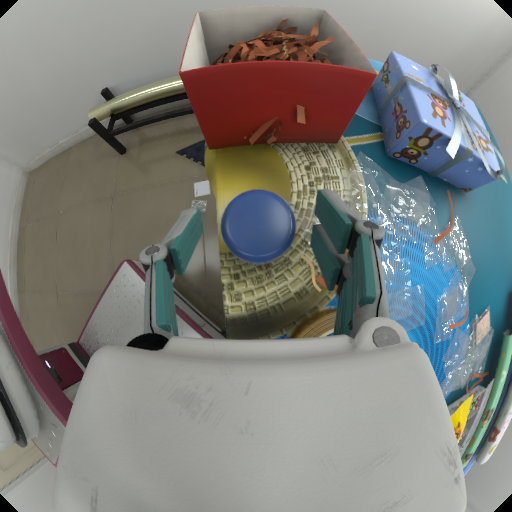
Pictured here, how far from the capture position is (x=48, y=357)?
211 millimetres

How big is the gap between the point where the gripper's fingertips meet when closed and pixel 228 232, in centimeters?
2.3

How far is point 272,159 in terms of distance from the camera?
0.18 m

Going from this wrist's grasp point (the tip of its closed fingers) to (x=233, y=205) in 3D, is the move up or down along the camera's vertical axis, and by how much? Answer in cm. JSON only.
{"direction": "up", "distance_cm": 1.8}

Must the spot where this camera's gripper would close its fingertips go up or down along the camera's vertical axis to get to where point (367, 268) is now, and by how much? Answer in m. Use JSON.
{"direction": "down", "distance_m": 0.021}

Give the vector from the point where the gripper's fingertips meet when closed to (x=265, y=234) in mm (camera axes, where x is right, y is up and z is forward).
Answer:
(5, -2, 11)

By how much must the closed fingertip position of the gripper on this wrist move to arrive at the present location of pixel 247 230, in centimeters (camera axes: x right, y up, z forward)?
(-0.7, 0.0, 1.1)

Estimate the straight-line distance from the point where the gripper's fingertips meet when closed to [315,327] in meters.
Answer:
0.08

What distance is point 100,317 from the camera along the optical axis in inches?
26.14

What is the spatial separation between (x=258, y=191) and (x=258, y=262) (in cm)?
5.0

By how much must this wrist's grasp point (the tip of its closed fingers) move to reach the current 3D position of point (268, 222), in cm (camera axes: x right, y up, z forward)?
(0.7, 0.6, 1.2)

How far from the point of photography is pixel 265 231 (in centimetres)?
14.0

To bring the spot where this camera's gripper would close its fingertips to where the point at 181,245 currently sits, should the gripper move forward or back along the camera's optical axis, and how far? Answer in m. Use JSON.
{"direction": "back", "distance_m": 0.026}

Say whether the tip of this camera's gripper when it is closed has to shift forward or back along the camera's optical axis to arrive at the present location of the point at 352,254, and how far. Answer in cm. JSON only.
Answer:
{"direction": "back", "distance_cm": 3.7}

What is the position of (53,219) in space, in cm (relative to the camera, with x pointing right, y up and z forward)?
(-139.1, 25.1, 95.3)

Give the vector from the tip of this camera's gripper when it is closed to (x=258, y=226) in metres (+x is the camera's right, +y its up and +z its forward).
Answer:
(0.000, 0.003, 0.011)

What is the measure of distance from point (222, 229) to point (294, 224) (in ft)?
0.16

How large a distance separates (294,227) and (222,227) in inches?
1.96

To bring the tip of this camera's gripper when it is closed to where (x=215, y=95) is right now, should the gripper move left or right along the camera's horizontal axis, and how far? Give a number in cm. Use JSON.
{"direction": "left", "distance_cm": 2.9}

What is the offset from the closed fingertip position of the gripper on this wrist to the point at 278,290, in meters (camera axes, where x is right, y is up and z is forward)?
(0.017, -0.046, 0.043)
